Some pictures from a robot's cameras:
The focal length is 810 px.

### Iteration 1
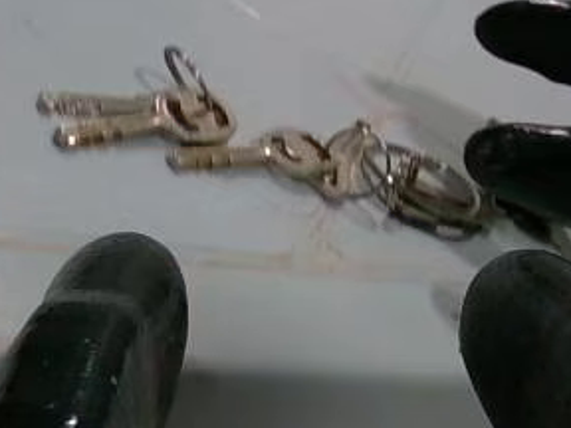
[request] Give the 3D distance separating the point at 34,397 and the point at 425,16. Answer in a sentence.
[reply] The distance separating the point at 34,397 and the point at 425,16 is roughly 37.0 cm.
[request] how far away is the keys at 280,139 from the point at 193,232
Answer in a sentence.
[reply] Taking depth into account, the point at 193,232 and the keys at 280,139 are 5.9 cm apart.
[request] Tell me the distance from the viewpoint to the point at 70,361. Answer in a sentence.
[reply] Seen from the camera, the point at 70,361 lies at a depth of 6.9 cm.
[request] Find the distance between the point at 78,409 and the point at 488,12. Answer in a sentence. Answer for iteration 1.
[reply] The direct distance between the point at 78,409 and the point at 488,12 works out to 26.8 cm.

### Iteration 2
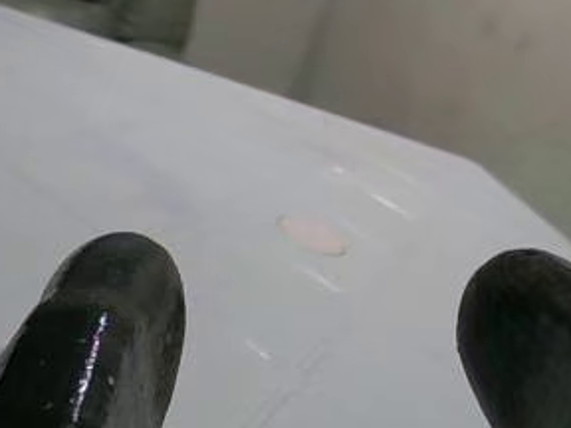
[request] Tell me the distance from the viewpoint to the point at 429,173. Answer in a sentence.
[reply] From where the picture was taken, the point at 429,173 is about 82.9 cm away.
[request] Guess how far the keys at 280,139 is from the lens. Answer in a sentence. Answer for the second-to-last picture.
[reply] The camera is separated from the keys at 280,139 by 23.2 cm.
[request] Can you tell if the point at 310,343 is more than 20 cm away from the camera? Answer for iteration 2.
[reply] Yes.
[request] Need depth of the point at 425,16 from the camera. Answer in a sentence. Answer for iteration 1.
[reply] The distance between the lens and the point at 425,16 is 40.5 cm.
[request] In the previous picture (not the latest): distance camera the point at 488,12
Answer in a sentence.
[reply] Judging by eye, the point at 488,12 is 30.0 cm from the camera.
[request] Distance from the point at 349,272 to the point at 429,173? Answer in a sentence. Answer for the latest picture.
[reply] Taking depth into account, the point at 429,173 and the point at 349,272 are 36.0 cm apart.
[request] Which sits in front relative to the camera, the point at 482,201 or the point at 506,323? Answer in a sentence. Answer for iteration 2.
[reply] Measured from the camera, the closer of the point at 482,201 and the point at 506,323 is the point at 506,323.
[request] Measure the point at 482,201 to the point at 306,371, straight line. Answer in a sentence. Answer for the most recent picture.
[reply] The segment joining the point at 482,201 and the point at 306,371 has a length of 50.1 cm.
